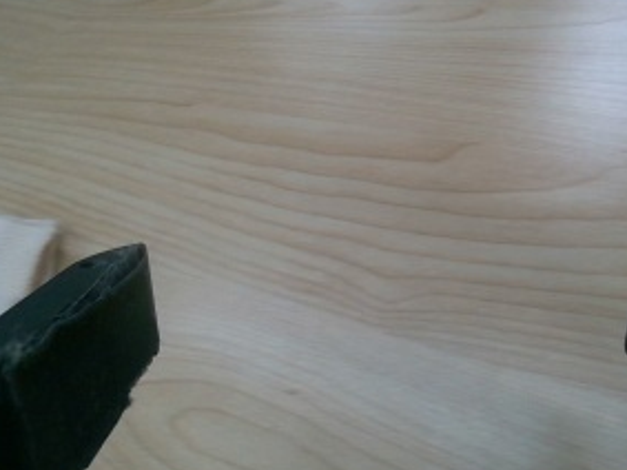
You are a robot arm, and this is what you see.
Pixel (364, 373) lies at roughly fourteen centimetres from the camera.
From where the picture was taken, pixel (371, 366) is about fourteen centimetres away.
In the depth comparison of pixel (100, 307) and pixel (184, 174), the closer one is pixel (100, 307).
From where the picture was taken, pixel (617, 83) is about eighteen centimetres away.
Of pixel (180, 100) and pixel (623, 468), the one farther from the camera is pixel (180, 100).
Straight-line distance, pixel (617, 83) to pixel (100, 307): twenty centimetres.
